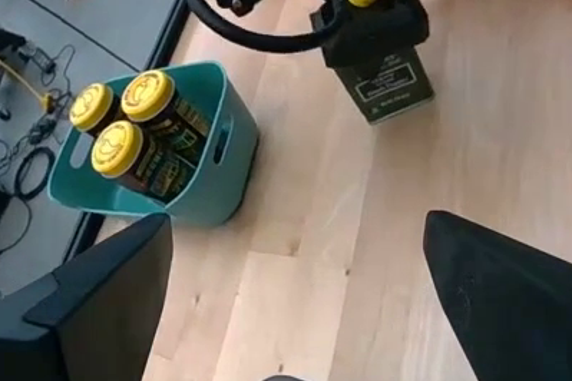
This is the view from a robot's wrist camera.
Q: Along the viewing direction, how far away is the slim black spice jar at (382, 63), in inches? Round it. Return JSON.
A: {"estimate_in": 13}
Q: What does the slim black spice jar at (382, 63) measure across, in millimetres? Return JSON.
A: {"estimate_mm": 59}
